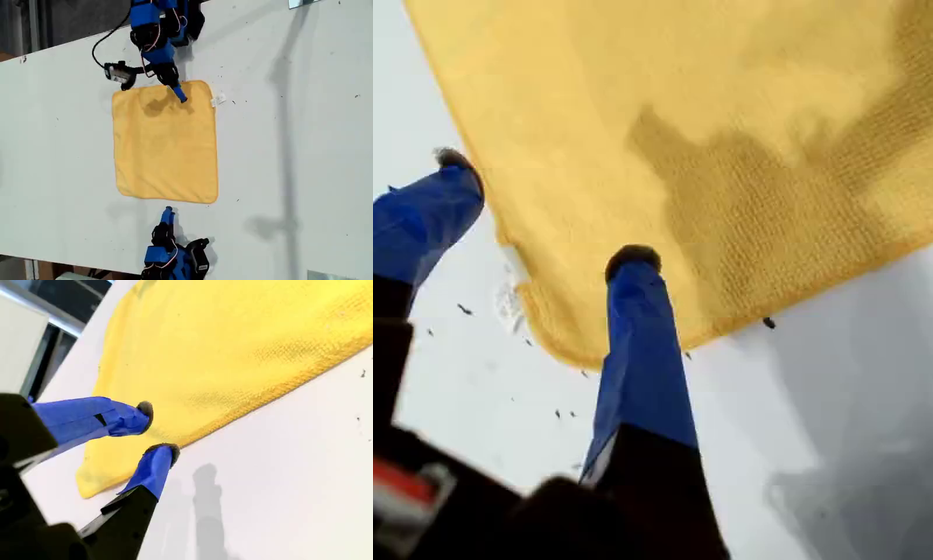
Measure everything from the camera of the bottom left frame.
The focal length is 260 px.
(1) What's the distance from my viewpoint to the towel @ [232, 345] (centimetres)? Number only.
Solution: 15.6
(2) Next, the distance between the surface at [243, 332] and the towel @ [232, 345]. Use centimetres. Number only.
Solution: 0.9
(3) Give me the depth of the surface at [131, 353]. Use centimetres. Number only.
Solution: 24.4
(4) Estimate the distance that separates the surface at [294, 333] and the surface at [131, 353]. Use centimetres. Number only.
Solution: 15.8
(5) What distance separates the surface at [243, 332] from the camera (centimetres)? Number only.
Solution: 15.3
